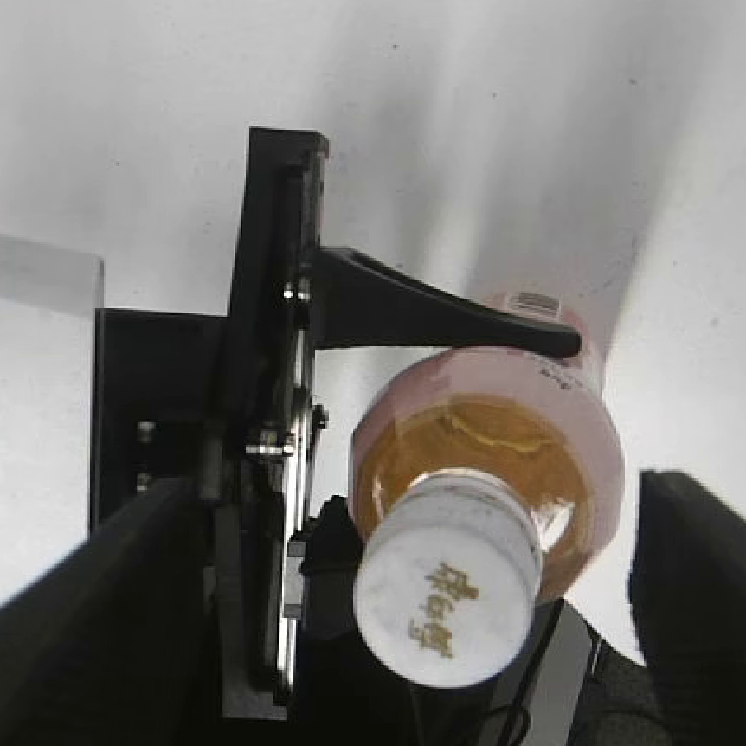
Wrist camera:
Pushing the bottle at column 487, row 461 rightward: does that bring it nearer the image centre?
Answer:
no
Scanning the photo from its left edge to its right, does the centre come before or after the bottle at column 487, row 461?
Answer:
before
